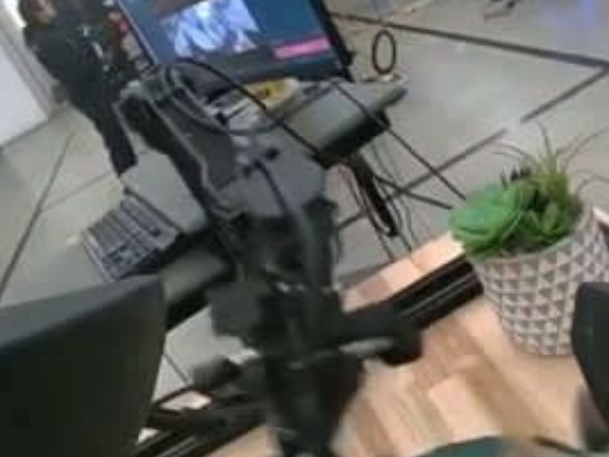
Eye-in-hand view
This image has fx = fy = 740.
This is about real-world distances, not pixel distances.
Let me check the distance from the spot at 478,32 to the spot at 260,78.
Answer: 12.8 feet
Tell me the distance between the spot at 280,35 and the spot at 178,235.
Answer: 1.3 feet
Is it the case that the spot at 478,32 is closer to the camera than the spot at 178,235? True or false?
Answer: false
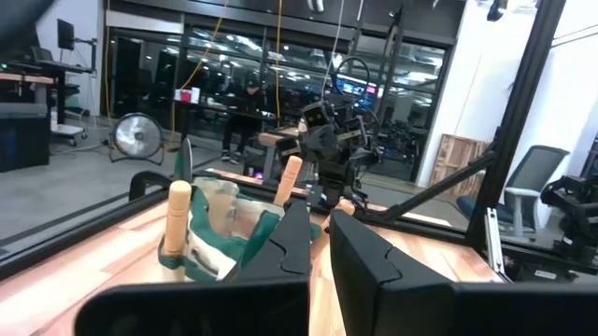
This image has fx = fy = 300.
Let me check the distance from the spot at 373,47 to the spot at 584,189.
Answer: 14.2 feet
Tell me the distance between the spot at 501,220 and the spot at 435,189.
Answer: 6.9 feet
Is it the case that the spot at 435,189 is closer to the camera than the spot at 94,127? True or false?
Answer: true
